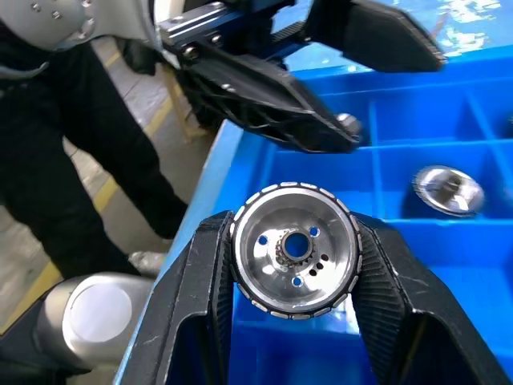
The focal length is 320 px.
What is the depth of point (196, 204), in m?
0.220
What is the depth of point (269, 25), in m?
0.140
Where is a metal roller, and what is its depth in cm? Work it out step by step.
Position in the image: (296, 240)
Endpoints: (296, 182), (296, 318)
Apparent span = 318 - 182 = 136 px
True span ~ 3.6 cm
Depth = focal length * true span / apparent span = 320 * 3.6 / 136 = 8.5 cm
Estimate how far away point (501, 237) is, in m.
0.131
